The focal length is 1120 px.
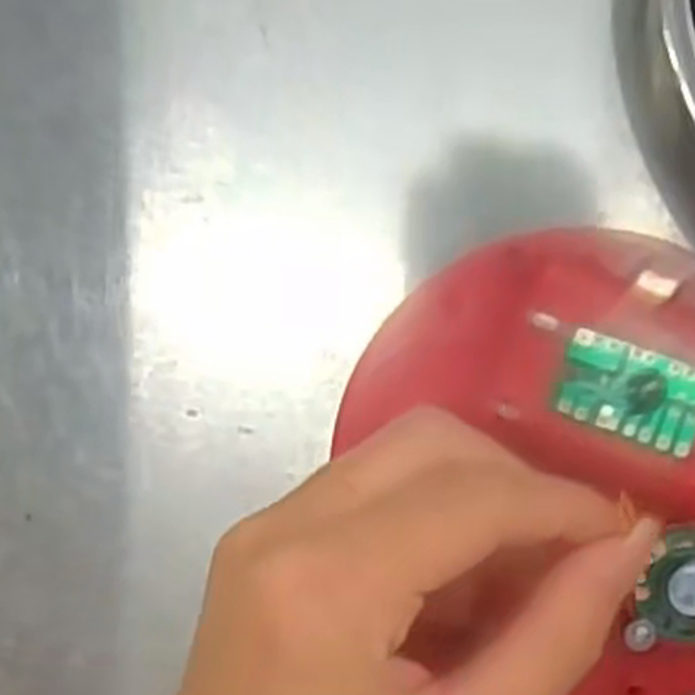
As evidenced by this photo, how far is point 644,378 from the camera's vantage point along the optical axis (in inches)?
10.51

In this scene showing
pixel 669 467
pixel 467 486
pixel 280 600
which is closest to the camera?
pixel 280 600

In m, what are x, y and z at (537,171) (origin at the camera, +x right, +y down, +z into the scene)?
(0.087, -0.080, 0.515)

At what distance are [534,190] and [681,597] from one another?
27.8cm

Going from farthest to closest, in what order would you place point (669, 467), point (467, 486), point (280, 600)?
point (669, 467)
point (467, 486)
point (280, 600)

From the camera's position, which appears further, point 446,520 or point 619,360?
point 619,360

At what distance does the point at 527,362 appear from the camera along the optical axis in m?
0.271

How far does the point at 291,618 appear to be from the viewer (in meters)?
0.208

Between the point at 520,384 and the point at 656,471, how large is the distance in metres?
0.039

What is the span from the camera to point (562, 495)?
23.6cm

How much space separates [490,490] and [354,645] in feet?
0.145

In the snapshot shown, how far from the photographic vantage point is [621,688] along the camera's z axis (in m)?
0.286

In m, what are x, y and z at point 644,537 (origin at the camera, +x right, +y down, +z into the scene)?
(0.065, 0.042, 0.241)

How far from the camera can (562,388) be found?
26.8 centimetres

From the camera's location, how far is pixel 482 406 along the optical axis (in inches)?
10.70

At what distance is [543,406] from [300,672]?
9.3 centimetres

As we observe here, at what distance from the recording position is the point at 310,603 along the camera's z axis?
0.684 feet

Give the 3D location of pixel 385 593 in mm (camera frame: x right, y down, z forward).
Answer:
(7, 47, 214)

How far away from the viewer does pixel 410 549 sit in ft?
0.714

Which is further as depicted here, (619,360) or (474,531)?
(619,360)

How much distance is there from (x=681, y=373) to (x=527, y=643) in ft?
0.255

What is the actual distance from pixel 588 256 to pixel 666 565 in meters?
0.081

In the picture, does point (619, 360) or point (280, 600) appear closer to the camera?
point (280, 600)
